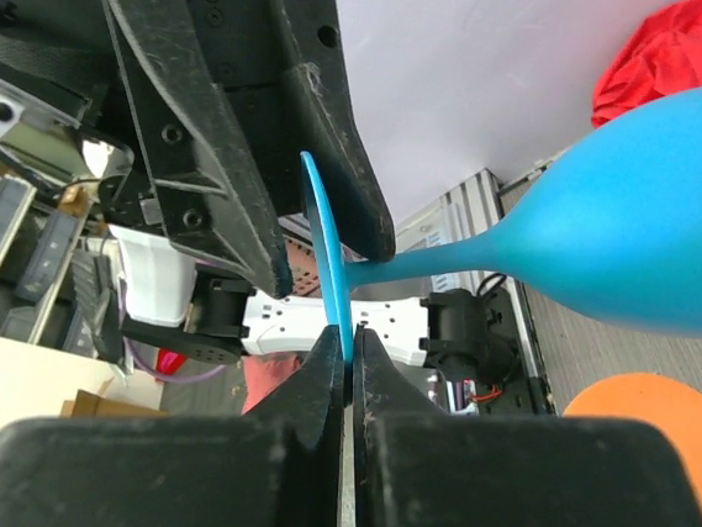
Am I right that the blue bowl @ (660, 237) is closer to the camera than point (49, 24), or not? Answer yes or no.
yes
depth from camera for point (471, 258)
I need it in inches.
~6.0 in
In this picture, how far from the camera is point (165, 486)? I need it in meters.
~0.031 m
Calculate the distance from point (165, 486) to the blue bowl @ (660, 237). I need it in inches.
~5.1 in
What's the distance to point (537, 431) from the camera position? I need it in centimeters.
~3.3 cm
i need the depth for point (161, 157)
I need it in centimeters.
~16.7 cm
